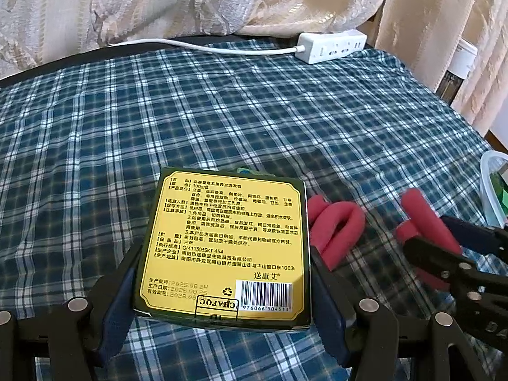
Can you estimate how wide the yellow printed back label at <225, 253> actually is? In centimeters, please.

6.0 cm

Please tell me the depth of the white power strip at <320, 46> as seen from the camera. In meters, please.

0.380 m

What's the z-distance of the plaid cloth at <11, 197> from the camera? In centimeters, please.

19.0 cm

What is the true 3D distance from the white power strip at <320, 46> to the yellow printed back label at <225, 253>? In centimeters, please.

39.2 cm

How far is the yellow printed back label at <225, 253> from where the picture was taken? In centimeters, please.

10.0 cm

